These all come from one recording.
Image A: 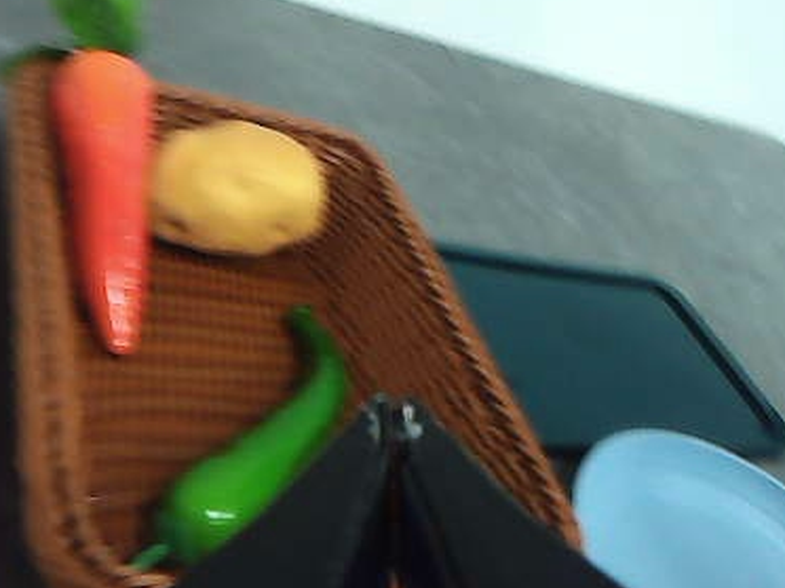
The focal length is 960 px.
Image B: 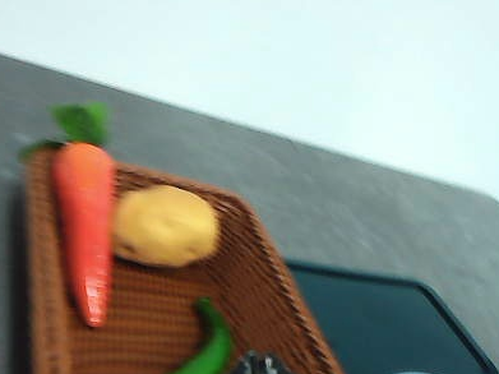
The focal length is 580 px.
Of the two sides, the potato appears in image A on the left.
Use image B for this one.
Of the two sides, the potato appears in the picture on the left.
